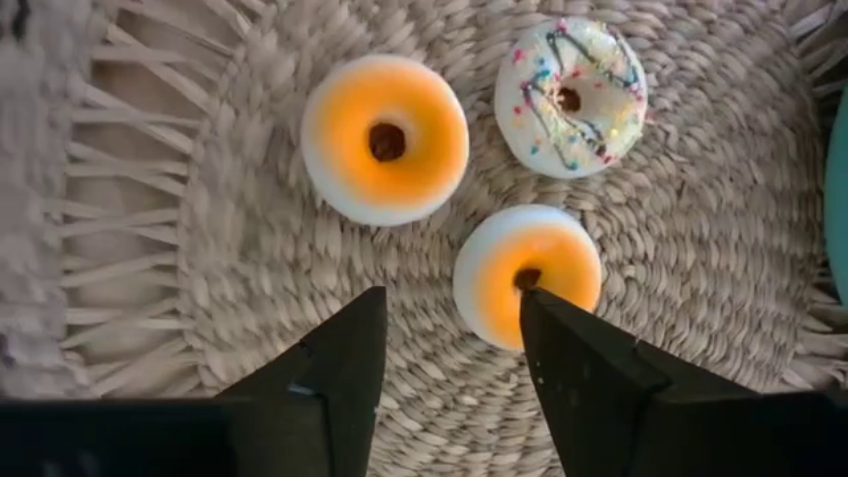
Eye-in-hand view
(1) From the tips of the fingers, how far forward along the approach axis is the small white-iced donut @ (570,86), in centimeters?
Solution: about 4.4 centimeters
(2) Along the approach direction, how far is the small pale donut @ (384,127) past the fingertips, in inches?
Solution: about 1.3 inches
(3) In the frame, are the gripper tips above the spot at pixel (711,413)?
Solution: yes
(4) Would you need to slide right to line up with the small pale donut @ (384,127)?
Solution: no
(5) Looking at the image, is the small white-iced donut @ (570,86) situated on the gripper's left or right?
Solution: right
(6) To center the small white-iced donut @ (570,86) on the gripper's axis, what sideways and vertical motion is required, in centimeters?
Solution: right 3.5 centimeters / up 5.2 centimeters
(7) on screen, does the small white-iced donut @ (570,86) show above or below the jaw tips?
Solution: above
